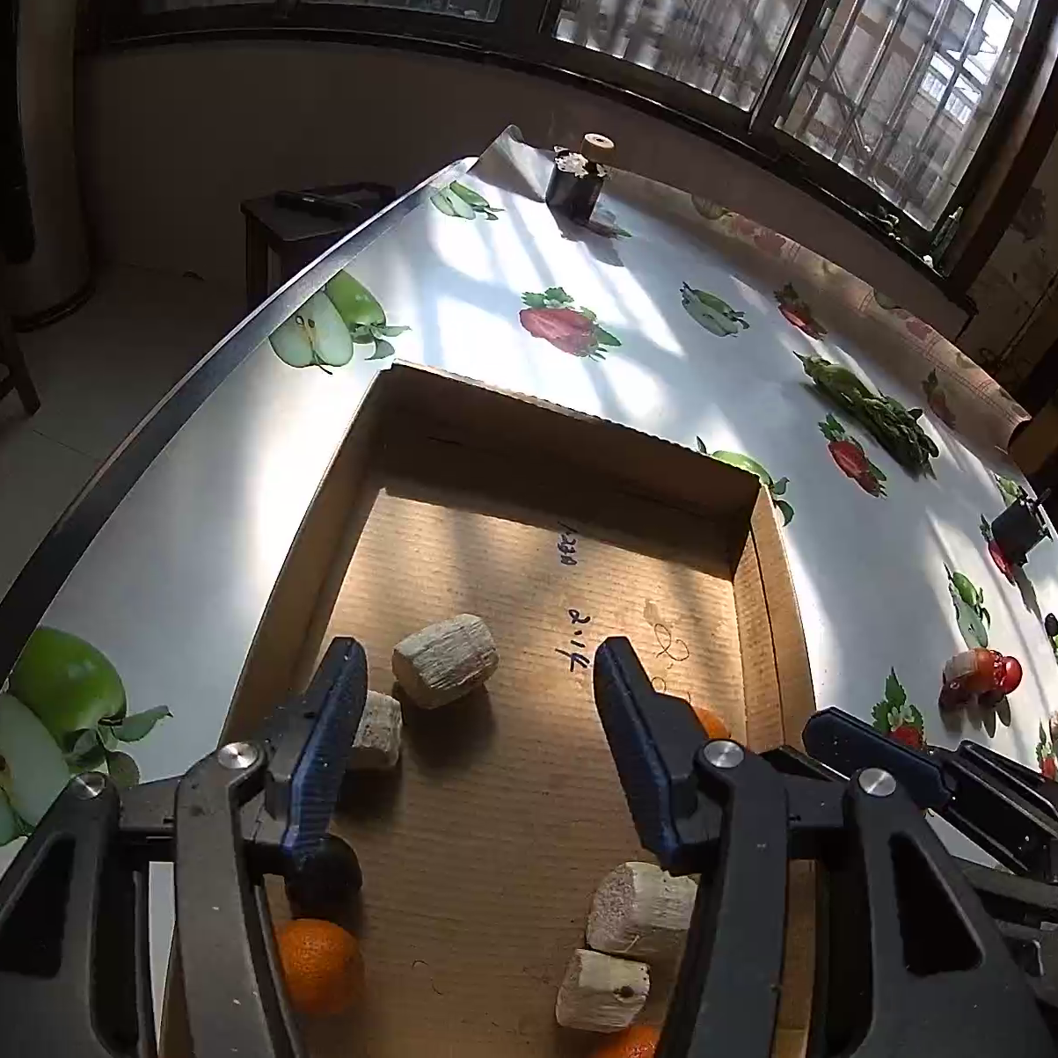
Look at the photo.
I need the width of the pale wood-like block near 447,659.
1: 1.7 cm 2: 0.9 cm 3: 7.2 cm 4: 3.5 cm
4
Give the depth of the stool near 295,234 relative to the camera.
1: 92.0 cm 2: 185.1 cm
1
